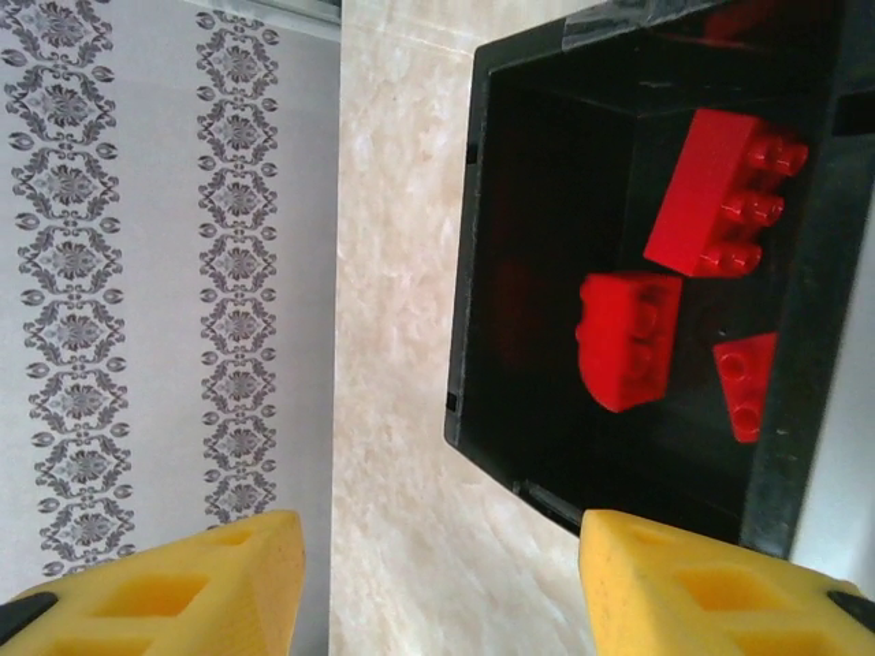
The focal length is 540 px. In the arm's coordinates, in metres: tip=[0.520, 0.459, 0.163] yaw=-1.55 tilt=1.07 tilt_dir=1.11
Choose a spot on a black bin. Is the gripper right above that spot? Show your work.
Black bin: pixel (465, 246)
Where the gripper would land: (818, 437)
Error right in the image ≈ -0.079 m
Error up in the image ≈ 0.063 m
Image right, in the arm's axes = (cos(yaw), sin(yaw)) = (cos(-1.55), sin(-1.55)) = (0.021, -1.000)
Image up, in the arm's axes = (-sin(yaw), cos(yaw)) = (1.000, 0.021)
Move = error right · image right + error up · image up = -0.079 · (0.021, -1.000) + 0.063 · (1.000, 0.021) = (0.061, 0.080) m
New position = tip + move = (0.520, 0.459) + (0.061, 0.080) = (0.581, 0.539) m
Distance to move = √(0.061² + 0.080²) = 0.101 m
Lined up (within 0.02 m)? 0.101 ≥ 0.02, so no
